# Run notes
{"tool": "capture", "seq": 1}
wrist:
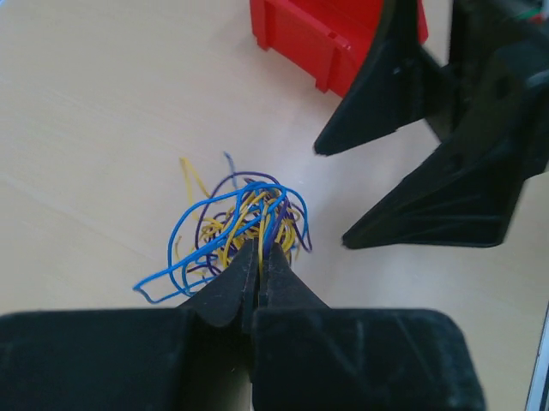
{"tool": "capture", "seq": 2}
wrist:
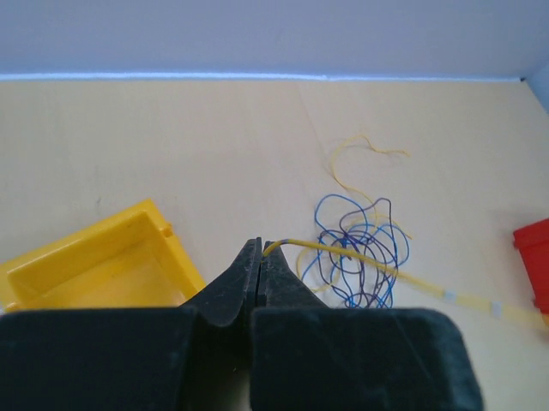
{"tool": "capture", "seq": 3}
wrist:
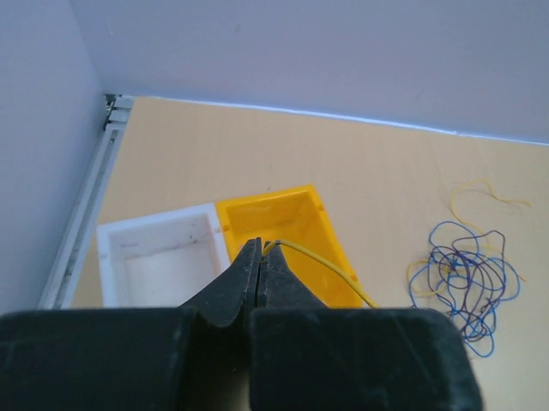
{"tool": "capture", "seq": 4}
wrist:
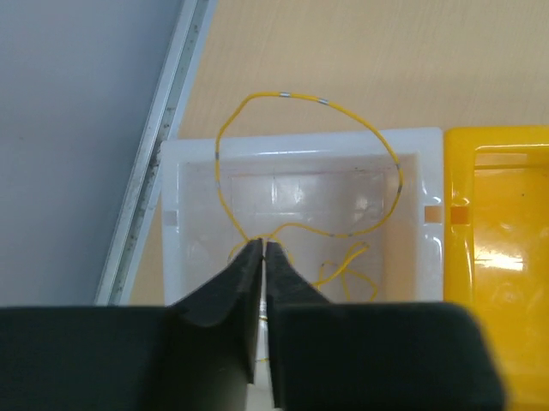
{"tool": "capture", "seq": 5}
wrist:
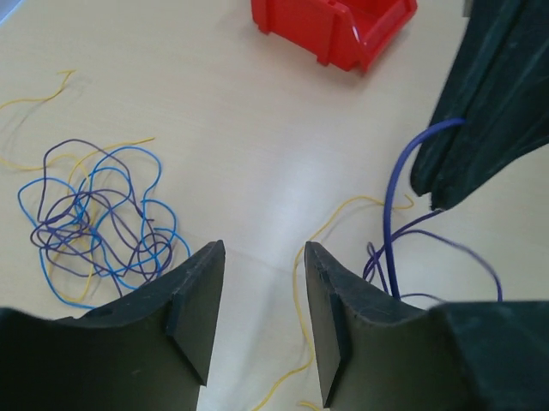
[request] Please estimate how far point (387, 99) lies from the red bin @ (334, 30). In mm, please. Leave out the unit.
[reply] 95
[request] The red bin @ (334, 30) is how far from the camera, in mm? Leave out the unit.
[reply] 352
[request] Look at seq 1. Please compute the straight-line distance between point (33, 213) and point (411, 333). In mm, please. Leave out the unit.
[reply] 394
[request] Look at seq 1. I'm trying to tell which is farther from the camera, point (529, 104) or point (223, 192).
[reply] point (223, 192)
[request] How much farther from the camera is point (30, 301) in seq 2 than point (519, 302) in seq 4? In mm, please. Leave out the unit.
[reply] 44
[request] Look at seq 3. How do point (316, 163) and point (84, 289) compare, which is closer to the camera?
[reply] point (84, 289)
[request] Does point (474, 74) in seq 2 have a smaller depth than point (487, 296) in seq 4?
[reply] Nope
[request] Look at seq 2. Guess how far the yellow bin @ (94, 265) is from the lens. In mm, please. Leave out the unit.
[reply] 310
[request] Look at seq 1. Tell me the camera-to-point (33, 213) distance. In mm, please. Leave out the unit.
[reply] 332
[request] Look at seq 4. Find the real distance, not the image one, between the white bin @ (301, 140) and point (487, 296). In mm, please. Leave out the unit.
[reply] 152
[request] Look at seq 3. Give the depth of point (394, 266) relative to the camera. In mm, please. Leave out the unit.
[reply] 447
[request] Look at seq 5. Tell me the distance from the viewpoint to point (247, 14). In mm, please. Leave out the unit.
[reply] 434
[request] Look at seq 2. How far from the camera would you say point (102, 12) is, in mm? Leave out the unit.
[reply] 335
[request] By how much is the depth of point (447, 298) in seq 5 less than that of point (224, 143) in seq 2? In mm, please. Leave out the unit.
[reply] 120
